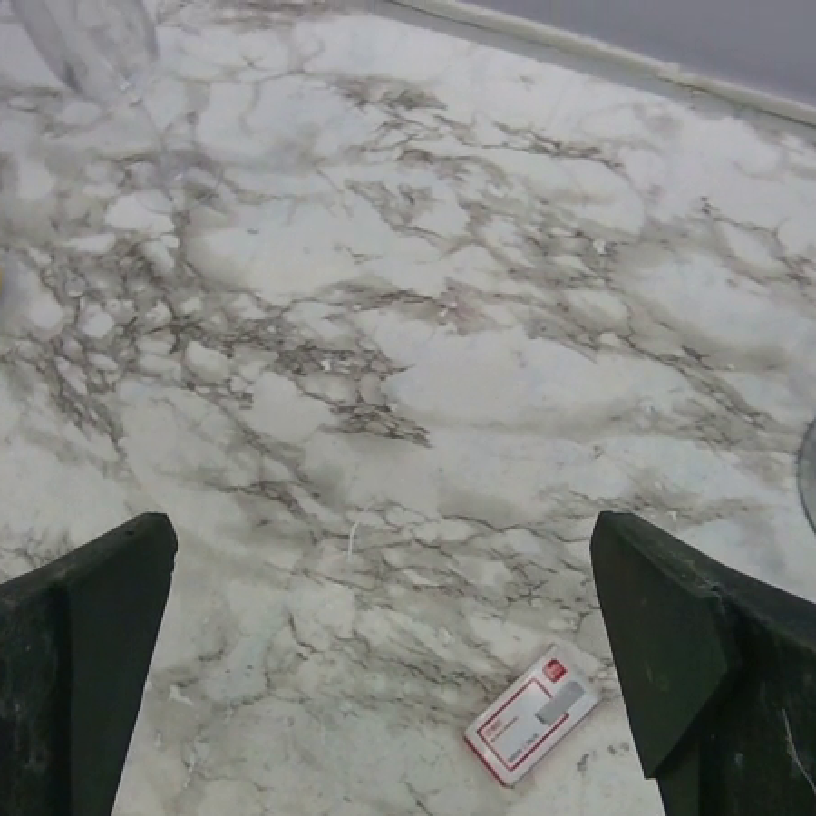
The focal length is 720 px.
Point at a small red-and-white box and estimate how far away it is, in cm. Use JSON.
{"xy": [550, 699], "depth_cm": 37.8}
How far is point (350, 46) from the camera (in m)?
0.582
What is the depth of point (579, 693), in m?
0.377
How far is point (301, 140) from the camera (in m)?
0.550
